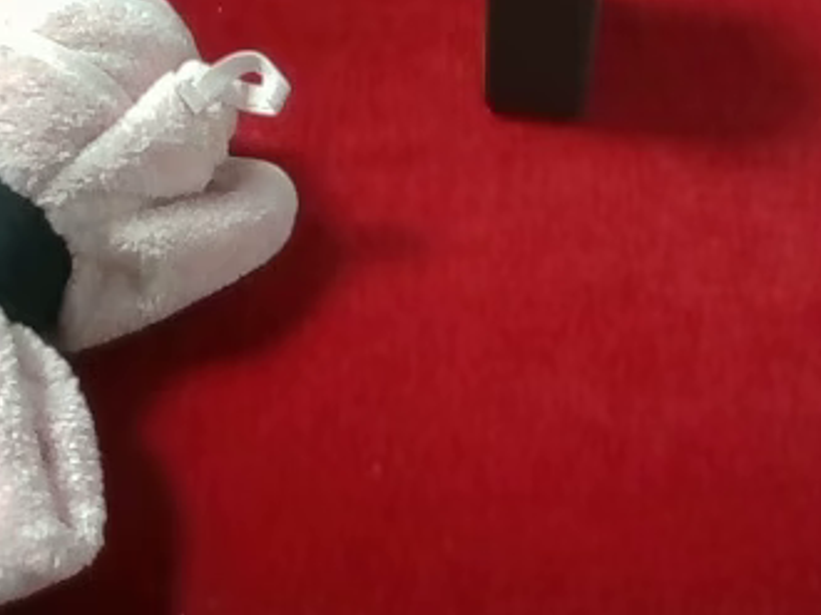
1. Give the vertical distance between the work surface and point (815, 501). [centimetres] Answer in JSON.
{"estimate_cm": 0.0}
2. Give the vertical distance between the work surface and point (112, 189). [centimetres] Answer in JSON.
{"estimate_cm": 5.7}
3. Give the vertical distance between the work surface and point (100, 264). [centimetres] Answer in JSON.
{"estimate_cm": 3.9}
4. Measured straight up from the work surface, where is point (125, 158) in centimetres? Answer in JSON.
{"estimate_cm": 6.2}
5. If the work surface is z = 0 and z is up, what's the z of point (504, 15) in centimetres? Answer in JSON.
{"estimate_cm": 4.8}
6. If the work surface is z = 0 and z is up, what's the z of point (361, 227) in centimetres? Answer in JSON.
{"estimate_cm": 0.0}
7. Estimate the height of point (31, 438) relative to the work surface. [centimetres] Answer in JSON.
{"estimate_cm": 4.6}
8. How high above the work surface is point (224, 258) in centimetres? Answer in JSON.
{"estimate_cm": 2.4}
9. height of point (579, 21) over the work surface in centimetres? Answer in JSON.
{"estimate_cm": 4.8}
